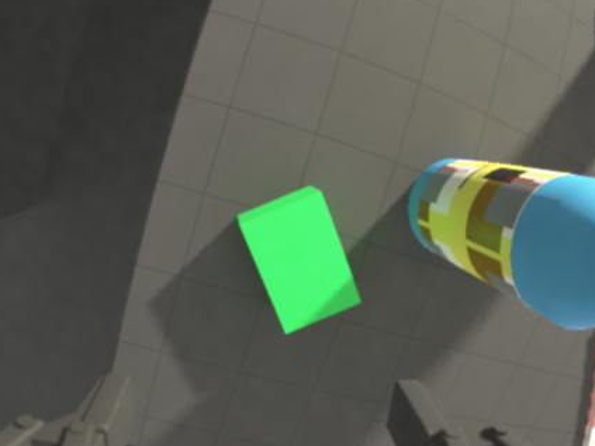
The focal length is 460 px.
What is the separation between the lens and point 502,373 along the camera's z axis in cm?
32.5

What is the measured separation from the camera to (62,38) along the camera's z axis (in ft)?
2.50

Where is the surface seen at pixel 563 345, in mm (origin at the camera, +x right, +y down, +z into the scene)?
(223, 94, 331)

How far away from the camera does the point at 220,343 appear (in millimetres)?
284

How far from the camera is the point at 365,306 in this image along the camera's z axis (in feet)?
0.97

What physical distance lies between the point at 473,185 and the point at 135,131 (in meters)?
0.82

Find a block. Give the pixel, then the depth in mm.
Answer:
[300,258], 250 mm

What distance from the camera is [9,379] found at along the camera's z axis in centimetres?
94.5

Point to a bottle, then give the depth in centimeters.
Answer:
(554, 244), 15.4 centimeters

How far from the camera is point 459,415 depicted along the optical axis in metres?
0.33

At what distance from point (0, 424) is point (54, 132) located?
2.561 feet

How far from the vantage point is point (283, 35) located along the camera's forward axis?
0.26 meters

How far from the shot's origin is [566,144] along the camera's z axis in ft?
0.99

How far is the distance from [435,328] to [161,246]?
7.53 inches

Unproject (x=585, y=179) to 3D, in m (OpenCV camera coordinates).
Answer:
(0.116, -0.020, 0.162)
